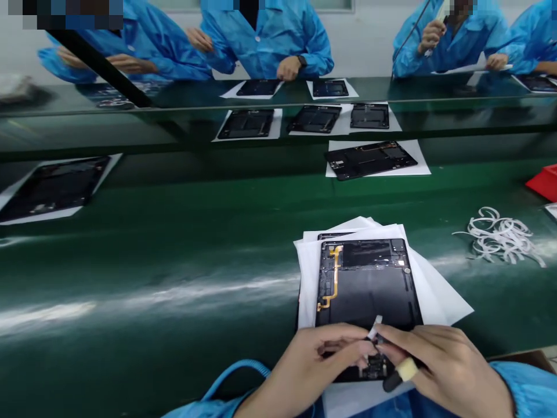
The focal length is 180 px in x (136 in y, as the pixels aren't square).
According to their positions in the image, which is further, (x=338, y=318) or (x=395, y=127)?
(x=395, y=127)

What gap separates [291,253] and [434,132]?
756 mm

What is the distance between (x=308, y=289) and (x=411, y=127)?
1.067 m

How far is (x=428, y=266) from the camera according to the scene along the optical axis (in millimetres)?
246

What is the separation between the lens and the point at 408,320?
0.704ft

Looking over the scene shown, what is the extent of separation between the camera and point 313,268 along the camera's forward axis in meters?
0.318

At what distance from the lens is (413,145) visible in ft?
1.456

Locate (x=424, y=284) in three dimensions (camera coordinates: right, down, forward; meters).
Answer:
(0.221, 0.168, 0.231)

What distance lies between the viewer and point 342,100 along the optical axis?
0.717 metres

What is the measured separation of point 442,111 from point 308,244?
1.088 meters

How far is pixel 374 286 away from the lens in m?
0.261

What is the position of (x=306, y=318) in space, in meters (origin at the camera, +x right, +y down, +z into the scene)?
(0.041, 0.222, 0.287)

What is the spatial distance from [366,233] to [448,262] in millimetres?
171

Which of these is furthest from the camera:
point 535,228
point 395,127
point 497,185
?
point 395,127

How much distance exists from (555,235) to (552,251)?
5.3 cm

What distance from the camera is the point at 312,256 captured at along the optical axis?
1.083 feet

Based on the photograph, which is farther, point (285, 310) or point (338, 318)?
point (285, 310)

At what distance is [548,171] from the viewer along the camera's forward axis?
7.55 inches

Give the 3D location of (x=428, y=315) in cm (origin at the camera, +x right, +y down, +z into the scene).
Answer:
(20.9, 21.6, 20.8)

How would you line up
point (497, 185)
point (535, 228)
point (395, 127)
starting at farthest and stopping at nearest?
1. point (395, 127)
2. point (497, 185)
3. point (535, 228)

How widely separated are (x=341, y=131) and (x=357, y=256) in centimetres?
53.9

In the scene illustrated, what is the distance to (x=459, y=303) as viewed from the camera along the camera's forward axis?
0.203 metres

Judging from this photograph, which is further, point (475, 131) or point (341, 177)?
point (475, 131)
